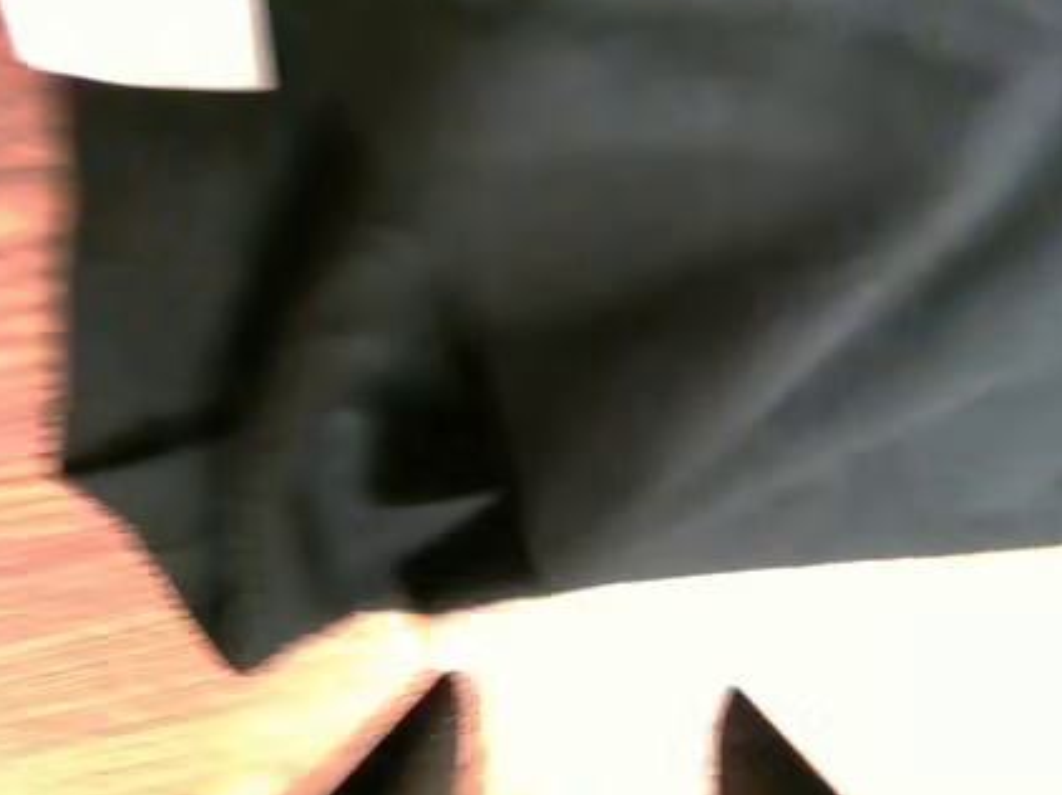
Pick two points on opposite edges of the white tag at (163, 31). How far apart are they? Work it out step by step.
Real size ≈ 3.8 cm
Edges: (6, 31), (270, 31)
Apparent size = 270 - 6 = 264 px
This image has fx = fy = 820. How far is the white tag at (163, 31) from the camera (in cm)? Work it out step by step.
Distance from the camera = focal length · real size / apparent size = 820 · 3.8 / 264 = 11.8 cm
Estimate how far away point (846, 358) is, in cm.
17.5
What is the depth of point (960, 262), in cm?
16.7
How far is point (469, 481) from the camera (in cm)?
17.5
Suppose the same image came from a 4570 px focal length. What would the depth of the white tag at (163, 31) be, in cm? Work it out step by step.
Distance from the camera = focal length · real size / apparent size = 4570 · 3.8 / 264 = 65.8 cm
